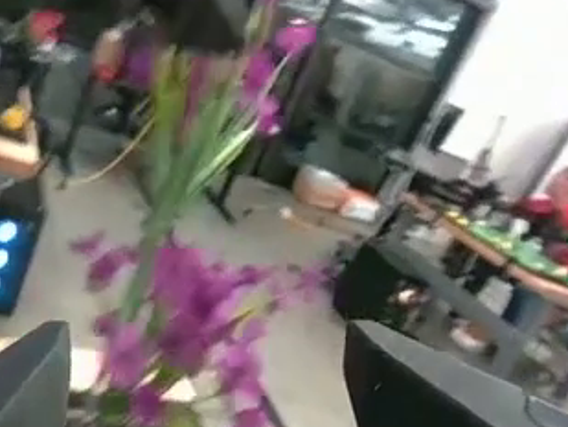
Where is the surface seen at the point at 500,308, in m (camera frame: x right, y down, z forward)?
(1.125, 0.510, 3.420)

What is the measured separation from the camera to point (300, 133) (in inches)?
225.72

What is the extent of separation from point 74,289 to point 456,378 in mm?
2752

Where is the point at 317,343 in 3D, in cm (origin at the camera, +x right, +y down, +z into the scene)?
(16.9, 71.8, 336.4)

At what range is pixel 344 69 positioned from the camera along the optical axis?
559.4 cm

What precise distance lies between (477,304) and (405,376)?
3.42 metres

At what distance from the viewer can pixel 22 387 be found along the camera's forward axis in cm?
7.1

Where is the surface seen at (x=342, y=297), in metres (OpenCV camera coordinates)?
(0.351, 0.532, 3.894)

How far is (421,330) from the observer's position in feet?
12.44

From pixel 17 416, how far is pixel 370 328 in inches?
2.26

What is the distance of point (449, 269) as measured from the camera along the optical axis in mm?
3802

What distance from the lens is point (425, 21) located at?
18.152 feet

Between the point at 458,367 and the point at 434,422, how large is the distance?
1.0cm

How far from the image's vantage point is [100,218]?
359.9cm

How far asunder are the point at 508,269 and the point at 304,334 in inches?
42.58

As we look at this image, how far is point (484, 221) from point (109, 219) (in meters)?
2.25

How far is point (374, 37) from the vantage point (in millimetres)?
5519

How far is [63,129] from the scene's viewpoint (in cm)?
425.0

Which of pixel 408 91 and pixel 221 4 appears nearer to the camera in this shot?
pixel 221 4
